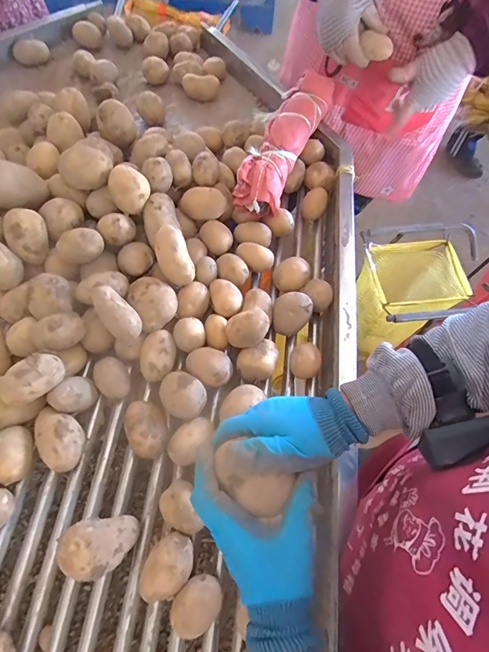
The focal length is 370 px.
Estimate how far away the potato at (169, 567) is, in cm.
43.6
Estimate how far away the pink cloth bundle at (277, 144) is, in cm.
66.8
